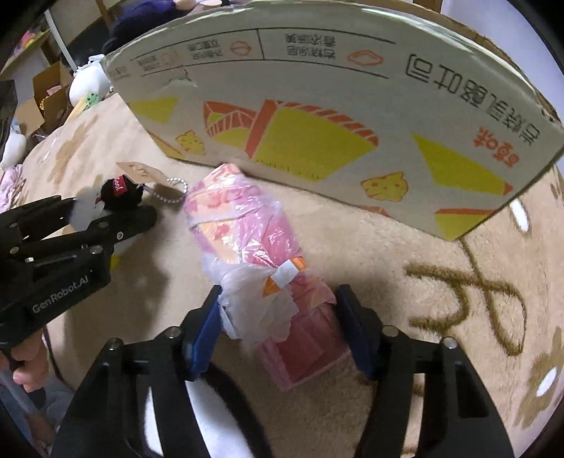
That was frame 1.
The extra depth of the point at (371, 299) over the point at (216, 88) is 32 millimeters.
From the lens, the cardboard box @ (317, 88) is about 63 millimeters away.
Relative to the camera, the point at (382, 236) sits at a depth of 119 millimeters.
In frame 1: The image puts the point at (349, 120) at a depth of 71 millimeters.
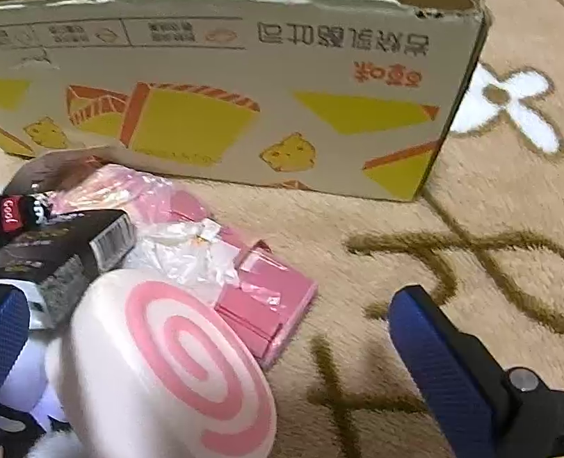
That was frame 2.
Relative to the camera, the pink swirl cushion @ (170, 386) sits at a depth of 113 millimeters.
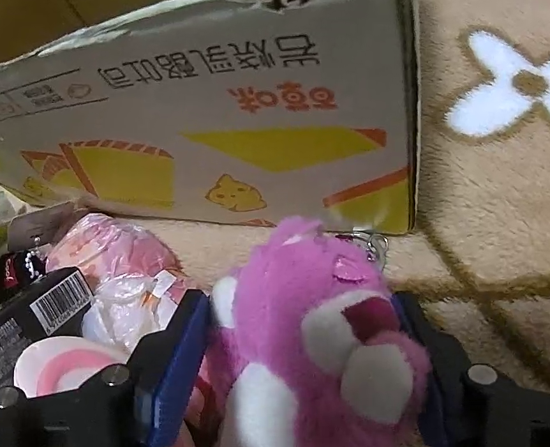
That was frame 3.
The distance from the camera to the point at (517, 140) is 145 millimeters.
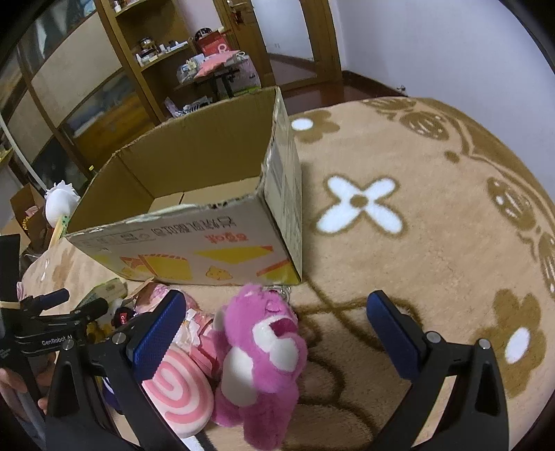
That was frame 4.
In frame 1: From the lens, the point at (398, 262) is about 113 millimeters away.
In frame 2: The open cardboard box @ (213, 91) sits 154 millimeters from the camera.
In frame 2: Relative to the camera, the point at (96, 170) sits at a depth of 197 millimeters.
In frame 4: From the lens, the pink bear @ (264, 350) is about 109 millimeters away.
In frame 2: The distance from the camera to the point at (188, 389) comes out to 116 millimeters.
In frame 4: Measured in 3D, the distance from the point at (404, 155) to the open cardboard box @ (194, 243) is 249 millimeters.
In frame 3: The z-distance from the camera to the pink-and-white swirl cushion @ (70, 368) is 114 millimeters.
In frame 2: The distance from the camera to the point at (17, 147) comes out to 211 millimeters.
